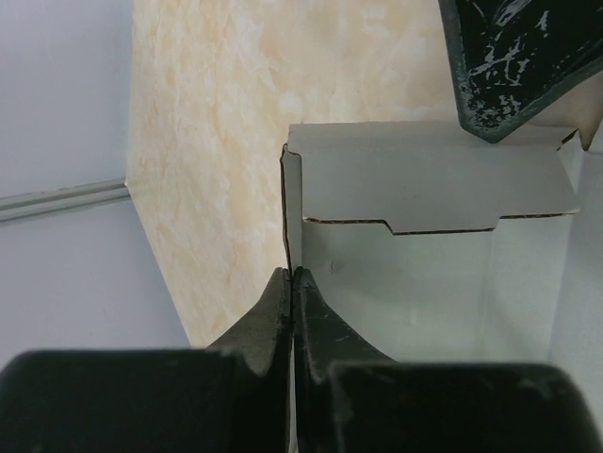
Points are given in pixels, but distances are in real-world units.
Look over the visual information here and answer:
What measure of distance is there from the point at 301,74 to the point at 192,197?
0.243 metres

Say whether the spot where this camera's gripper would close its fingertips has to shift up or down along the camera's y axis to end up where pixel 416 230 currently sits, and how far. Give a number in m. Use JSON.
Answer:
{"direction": "up", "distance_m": 0.018}

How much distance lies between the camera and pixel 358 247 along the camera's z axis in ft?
0.528

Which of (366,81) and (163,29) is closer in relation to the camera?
(366,81)

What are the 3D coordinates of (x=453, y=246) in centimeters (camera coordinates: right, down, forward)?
(6.1, 0.8, 16.4)

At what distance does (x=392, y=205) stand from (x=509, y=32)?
51 millimetres

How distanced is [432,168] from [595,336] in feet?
0.276

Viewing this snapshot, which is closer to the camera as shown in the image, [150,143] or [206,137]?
[206,137]

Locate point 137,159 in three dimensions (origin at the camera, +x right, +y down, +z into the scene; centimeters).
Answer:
(-24.6, -10.1, 60.2)

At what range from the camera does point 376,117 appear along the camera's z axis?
196 mm

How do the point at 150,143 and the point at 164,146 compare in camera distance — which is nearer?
the point at 164,146

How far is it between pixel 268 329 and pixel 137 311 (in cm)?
61.5

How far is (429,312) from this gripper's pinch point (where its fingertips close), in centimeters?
6.6

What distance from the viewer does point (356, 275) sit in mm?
166

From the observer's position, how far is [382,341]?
177mm

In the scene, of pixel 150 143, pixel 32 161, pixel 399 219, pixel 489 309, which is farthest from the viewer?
pixel 32 161

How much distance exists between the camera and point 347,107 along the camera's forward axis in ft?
0.691

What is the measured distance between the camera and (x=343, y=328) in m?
0.091

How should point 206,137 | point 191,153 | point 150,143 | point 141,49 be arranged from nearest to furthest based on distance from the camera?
point 206,137 < point 191,153 < point 141,49 < point 150,143

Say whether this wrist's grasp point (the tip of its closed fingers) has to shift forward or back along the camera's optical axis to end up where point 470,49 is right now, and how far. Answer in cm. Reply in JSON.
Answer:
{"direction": "back", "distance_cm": 5.4}

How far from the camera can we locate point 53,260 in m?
0.633

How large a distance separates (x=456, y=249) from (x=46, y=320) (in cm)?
62.0

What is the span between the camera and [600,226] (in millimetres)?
130

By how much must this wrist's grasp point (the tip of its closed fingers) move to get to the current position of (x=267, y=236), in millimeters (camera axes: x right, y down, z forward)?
(-24, -12, 169)

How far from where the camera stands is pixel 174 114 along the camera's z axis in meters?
0.422

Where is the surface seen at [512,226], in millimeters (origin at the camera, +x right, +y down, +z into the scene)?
(77, 0, 150)

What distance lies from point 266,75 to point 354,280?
16.3cm
